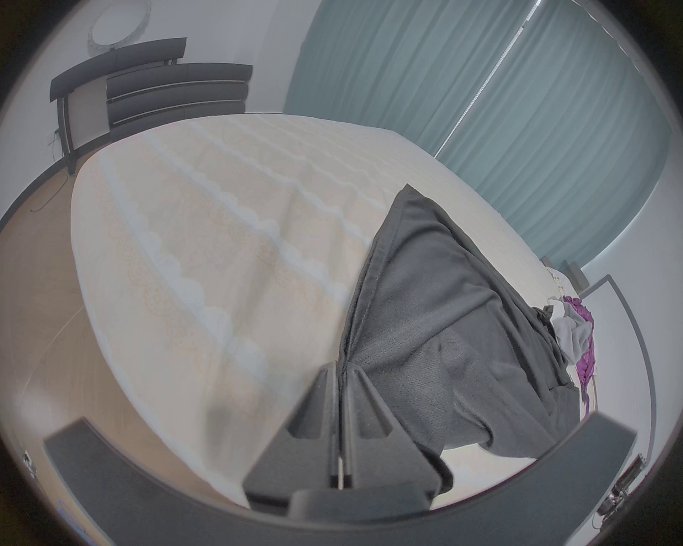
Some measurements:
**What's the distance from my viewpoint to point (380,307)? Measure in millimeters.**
138 mm

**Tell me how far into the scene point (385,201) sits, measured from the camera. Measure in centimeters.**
26.5 cm

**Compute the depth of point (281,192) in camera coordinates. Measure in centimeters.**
18.5 cm

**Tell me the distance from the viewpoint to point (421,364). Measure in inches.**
4.6 in

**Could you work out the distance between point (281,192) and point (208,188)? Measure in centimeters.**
7.7 cm

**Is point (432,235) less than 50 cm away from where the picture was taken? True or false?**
True

